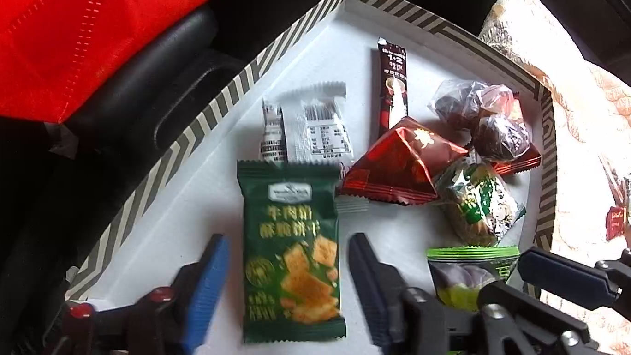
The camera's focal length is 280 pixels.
the dark green cracker packet at x=291, y=250, width
Give it in m. Answer in JSON. -> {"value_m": 0.046}
How far is the red pyramid packet at x=398, y=167 from me, looking through this camera, in m? Answer in JSON. -> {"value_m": 0.132}
How far from the camera would you say the dark green cracker packet at x=291, y=250 is, in m? Answer in JSON. -> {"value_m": 0.129}
